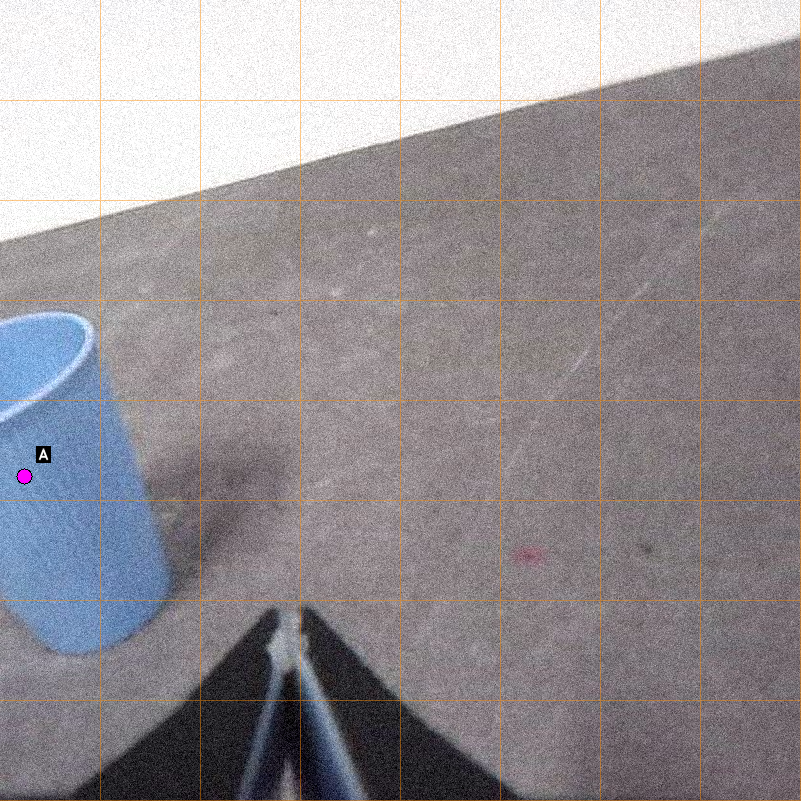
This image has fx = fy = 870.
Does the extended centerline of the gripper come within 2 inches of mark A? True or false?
false
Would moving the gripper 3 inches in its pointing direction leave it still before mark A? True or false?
true
